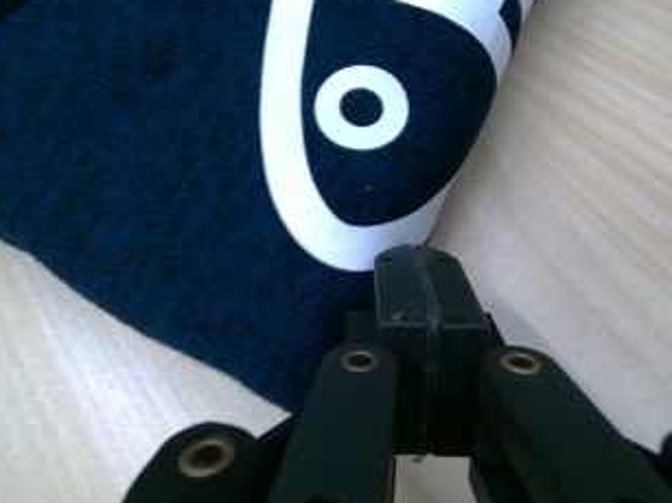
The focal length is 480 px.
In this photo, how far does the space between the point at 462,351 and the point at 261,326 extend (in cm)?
5.2

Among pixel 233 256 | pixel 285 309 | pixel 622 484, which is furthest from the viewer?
pixel 233 256

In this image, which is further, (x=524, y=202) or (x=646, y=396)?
(x=524, y=202)

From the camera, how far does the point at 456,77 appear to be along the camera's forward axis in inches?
4.70

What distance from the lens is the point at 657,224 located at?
123mm

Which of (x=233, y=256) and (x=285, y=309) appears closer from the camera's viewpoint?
(x=285, y=309)

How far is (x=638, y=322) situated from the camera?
0.378ft

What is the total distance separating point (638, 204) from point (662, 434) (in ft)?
0.195

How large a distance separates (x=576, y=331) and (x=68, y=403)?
13.6 centimetres

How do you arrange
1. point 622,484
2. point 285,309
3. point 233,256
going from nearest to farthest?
1. point 622,484
2. point 285,309
3. point 233,256

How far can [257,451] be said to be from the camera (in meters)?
0.058

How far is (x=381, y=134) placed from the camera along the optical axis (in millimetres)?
120

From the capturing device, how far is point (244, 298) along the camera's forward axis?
119 mm

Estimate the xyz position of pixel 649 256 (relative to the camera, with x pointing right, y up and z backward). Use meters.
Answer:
(0.083, -0.001, -0.120)

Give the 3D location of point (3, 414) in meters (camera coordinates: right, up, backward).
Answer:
(-0.091, -0.045, -0.135)

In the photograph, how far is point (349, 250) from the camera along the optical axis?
0.107m

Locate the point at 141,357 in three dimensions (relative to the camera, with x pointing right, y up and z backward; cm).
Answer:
(-5.4, -2.9, -13.5)

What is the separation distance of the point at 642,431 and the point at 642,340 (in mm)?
22

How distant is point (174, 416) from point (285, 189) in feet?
0.218

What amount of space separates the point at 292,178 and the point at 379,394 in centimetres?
7.3

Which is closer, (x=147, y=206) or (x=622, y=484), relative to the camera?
(x=622, y=484)

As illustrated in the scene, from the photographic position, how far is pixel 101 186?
0.431 ft

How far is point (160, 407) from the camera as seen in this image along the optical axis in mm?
129
